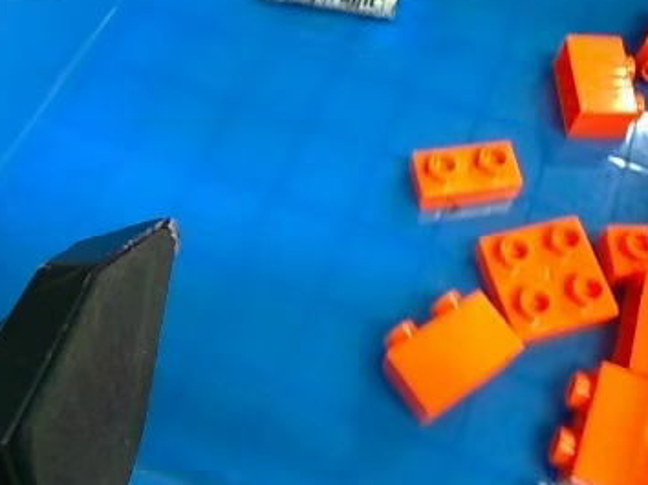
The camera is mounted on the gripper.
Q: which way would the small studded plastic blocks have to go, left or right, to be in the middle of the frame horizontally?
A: left
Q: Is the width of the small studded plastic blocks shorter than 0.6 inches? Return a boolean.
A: false
